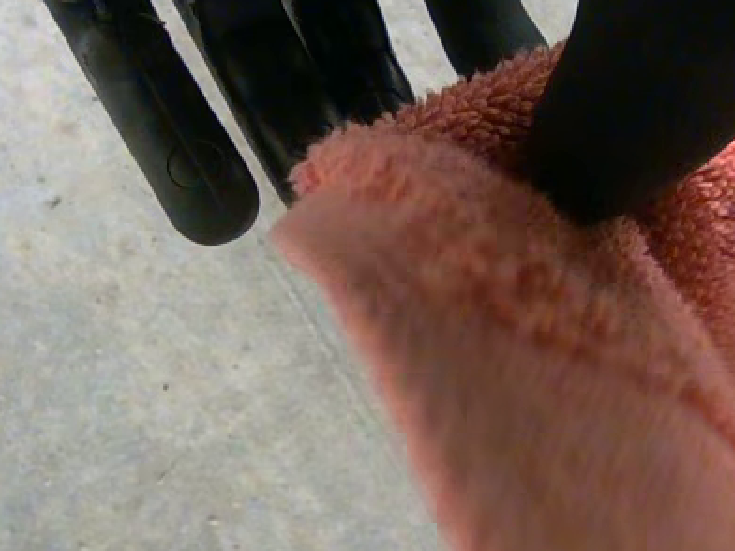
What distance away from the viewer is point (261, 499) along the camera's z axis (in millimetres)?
603

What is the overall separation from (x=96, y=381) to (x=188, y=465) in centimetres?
9.7

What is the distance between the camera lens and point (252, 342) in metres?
0.616

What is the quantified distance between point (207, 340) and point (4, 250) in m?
0.168

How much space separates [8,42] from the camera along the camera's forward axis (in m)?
0.597

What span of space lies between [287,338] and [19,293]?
0.684ft

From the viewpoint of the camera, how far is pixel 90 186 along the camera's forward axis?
0.599m

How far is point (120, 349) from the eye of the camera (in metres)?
0.591

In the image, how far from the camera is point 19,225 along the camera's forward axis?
58.3 cm

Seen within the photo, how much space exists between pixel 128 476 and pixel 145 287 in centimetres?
14.5

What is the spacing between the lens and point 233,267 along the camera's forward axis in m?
0.620

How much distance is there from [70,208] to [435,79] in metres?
0.342

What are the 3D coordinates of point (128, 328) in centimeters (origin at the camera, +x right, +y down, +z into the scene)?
(-18.8, 4.1, 59.4)

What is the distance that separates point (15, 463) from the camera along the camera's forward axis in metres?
0.563

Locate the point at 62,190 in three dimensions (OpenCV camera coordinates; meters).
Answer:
(-0.242, -0.068, 0.594)

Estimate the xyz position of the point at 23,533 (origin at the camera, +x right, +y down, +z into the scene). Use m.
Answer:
(-0.250, 0.187, 0.559)

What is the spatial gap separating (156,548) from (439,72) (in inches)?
18.70

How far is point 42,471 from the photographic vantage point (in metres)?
0.567
